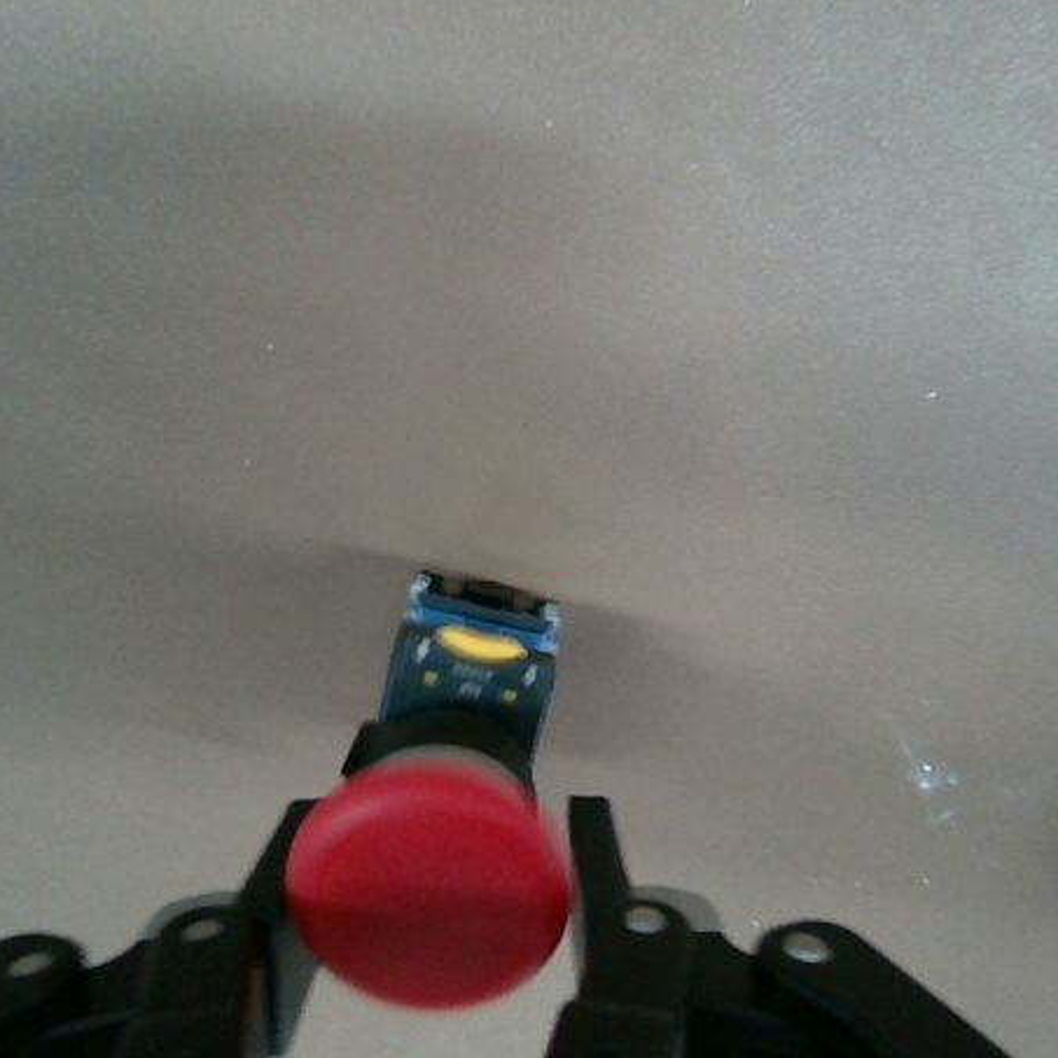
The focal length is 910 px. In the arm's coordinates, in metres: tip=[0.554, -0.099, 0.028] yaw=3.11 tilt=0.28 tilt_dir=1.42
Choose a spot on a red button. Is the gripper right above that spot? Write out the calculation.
Red button: at (430, 891)
Where the gripper would land: (450, 849)
Offset right in the image ≈ 0.002 m
Offset up in the image ≈ 0.024 m (measured in the arm's xy plane; from this camera angle, the point appears below the landing spot)
Image right, in the arm's axes = (cos(yaw), sin(yaw)) = (cos(3.11), sin(3.11)) = (-1.000, 0.032)
Image up, in the arm's axes = (-sin(yaw), cos(yaw)) = (-0.032, -1.000)
Move = offset right × image right + offset up × image up = 0.002 × (-1.000, 0.032) + 0.024 × (-0.032, -1.000) = (-0.003, -0.024) m
New position = tip + move = (0.554, -0.099) + (-0.003, -0.024) = (0.551, -0.123) m
Length of the move = √((-0.003)² + (-0.024)²) = 0.024 m
Lined up (within 0.02 m)? 0.024 ≥ 0.02, so no
